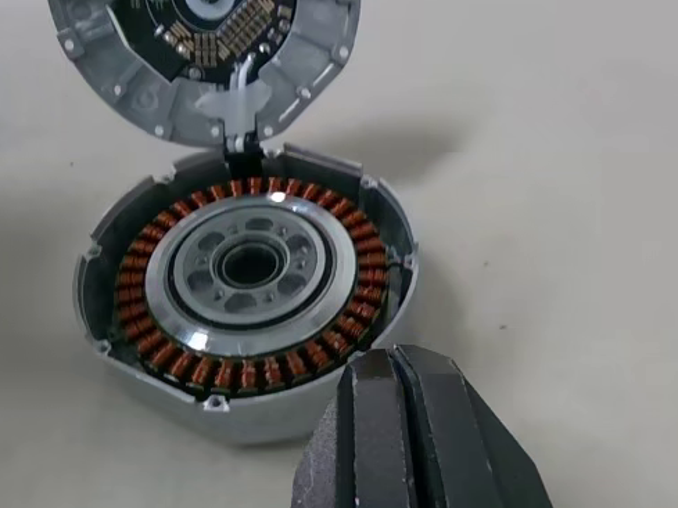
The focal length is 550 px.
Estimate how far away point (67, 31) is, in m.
0.161
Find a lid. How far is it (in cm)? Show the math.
Location: (204, 58)
Edges: (74, 62), (345, 62)
Apparent span = 345 - 74 = 271 px
Physical span ≈ 8.3 cm
Depth = focal length * physical span / apparent span = 550 * 8.3 / 271 = 16.8 cm
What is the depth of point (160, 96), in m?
0.173
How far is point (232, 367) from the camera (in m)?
0.138
